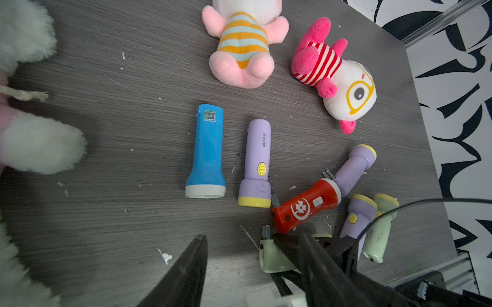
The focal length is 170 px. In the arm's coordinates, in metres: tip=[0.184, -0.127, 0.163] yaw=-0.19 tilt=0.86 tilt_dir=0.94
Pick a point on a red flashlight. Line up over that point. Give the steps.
Red flashlight: pixel (306, 206)
Going straight down, the gripper lands at: (200, 219)
Error right in the image ≈ 0.149 m
Error up in the image ≈ 0.013 m
Image right, in the arm's axes = (cos(yaw), sin(yaw)) = (cos(-0.19), sin(-0.19)) = (0.982, -0.189)
Image up, in the arm's axes = (-sin(yaw), cos(yaw)) = (0.189, 0.982)
Move = error right * image right + error up * image up = 0.149 * (0.982, -0.189) + 0.013 * (0.189, 0.982) = (0.149, -0.015) m
Target = tip + move = (0.184, -0.127) + (0.149, -0.015) = (0.333, -0.142) m
Length of the move = sqrt(0.149^2 + (-0.015)^2) = 0.150 m
Lined up to begin with (within 0.02 m)? 0.150 >= 0.02, so no
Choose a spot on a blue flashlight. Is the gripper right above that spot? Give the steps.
Blue flashlight: pixel (207, 151)
Going straight down, the gripper lands at: (200, 219)
Error right in the image ≈ -0.004 m
Error up in the image ≈ 0.077 m
Image right, in the arm's axes = (cos(yaw), sin(yaw)) = (cos(-0.19), sin(-0.19)) = (0.982, -0.189)
Image up, in the arm's axes = (-sin(yaw), cos(yaw)) = (0.189, 0.982)
Move = error right * image right + error up * image up = -0.004 * (0.982, -0.189) + 0.077 * (0.189, 0.982) = (0.011, 0.076) m
Target = tip + move = (0.184, -0.127) + (0.011, 0.076) = (0.195, -0.051) m
Length of the move = sqrt(0.011^2 + 0.076^2) = 0.077 m
Lined up (within 0.02 m)? 0.077 >= 0.02, so no
